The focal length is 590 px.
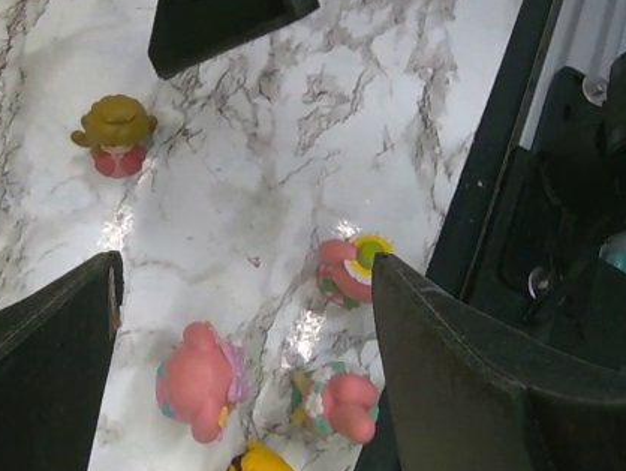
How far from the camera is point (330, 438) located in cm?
36.1

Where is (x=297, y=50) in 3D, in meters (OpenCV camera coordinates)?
(-0.012, -0.135, 0.421)

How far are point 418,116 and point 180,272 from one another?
8.32 inches

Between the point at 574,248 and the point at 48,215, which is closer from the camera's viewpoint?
the point at 48,215

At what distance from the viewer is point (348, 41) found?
0.436 m

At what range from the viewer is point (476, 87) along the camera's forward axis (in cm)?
46.3

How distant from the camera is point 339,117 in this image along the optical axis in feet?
1.371

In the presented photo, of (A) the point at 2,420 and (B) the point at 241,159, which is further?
(B) the point at 241,159

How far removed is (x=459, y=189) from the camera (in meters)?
0.439

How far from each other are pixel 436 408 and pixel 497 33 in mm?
453

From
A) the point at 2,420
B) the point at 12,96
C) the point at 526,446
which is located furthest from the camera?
the point at 12,96

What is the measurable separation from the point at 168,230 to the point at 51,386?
26.2cm

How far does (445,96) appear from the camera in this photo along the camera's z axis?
0.452 metres

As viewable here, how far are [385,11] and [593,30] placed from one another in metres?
0.199

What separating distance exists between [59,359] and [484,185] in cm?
38.8

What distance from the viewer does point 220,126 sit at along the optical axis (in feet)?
1.272

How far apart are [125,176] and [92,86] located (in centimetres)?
6.6

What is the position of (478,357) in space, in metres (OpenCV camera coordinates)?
(0.023, 0.017, 0.085)

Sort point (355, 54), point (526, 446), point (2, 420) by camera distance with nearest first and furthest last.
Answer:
point (526, 446) → point (2, 420) → point (355, 54)

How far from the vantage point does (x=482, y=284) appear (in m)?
0.419

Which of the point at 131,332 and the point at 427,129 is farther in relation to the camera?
the point at 427,129

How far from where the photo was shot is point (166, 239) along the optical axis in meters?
0.359

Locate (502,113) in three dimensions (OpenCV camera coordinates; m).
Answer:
(0.150, -0.097, 0.470)
